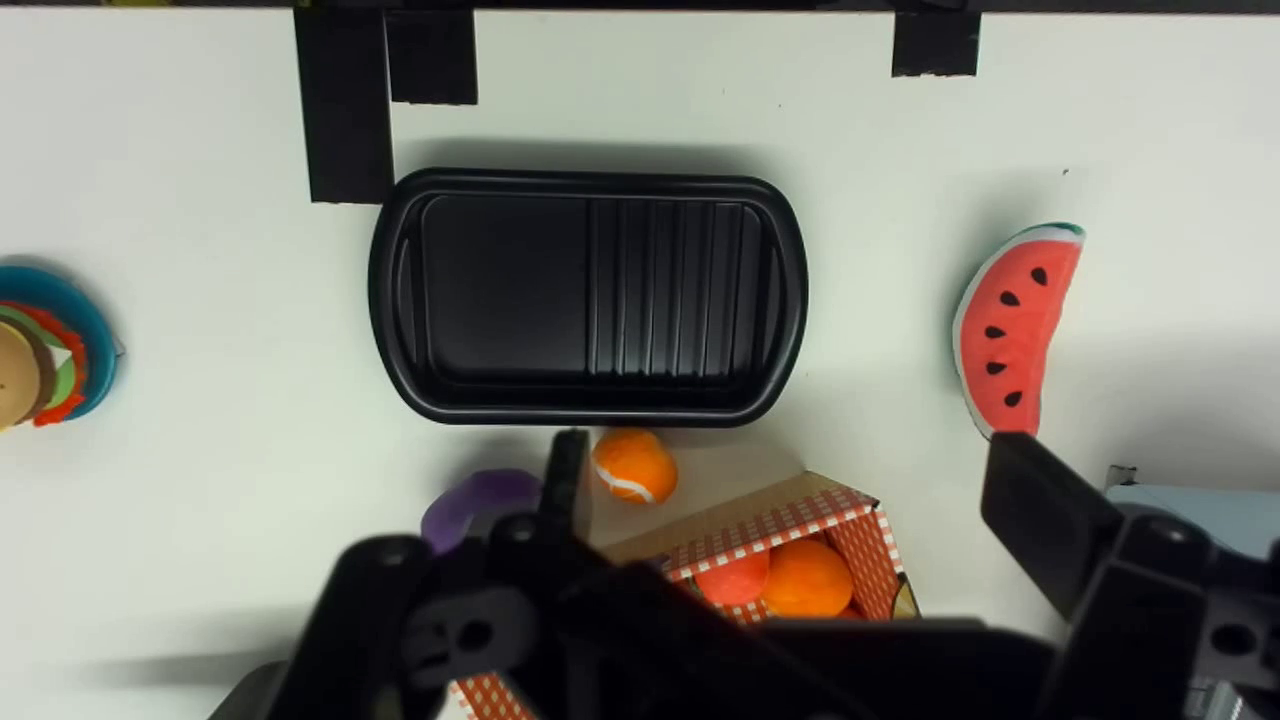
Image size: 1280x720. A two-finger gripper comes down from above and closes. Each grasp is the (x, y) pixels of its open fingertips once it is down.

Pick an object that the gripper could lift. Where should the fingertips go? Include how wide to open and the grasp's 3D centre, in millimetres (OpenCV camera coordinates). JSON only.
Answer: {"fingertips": [[632, 303], [636, 162]], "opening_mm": 85, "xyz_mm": [-5, -77, 443]}

